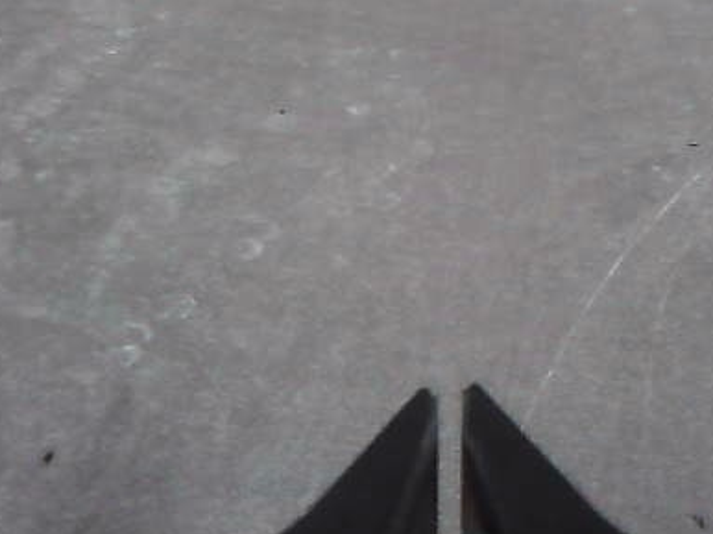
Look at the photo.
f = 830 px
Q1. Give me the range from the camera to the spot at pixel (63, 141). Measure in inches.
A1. 16.4in

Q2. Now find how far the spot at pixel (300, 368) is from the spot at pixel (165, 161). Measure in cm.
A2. 15.4cm

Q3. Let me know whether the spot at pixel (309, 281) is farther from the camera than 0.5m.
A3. nope

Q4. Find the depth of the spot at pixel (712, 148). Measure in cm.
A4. 43.6cm

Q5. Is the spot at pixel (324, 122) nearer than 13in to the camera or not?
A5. nope

